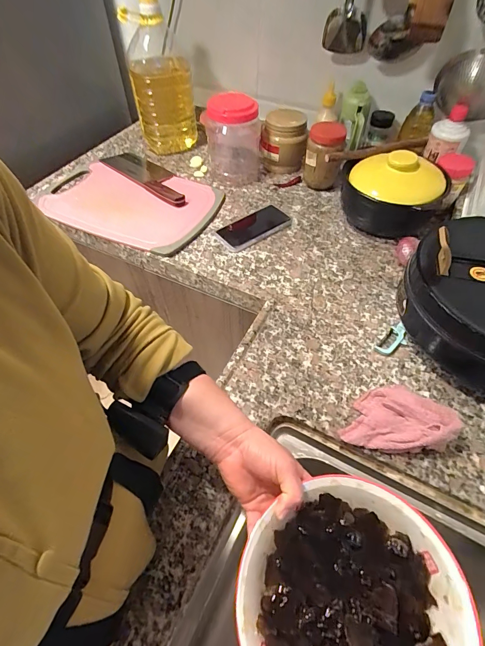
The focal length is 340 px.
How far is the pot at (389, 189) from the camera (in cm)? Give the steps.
Edge pixels: (341, 190), (449, 190)
Actual size ≈ 22.7 cm
Size in pixels = 449 − 341 = 108 px
Distance = focal length × actual size ÷ size in pixels = 340 × 22.7 ÷ 108 = 71.5 cm
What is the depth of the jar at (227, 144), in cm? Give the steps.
Edge pixels: (227, 91), (239, 185)
Actual size ≈ 23.4 cm
Size in pixels = √((239 − 227)² + (185 − 91)²) = 95 px
Distance = focal length × actual size ÷ size in pixels = 340 × 23.4 ÷ 95 = 83.7 cm
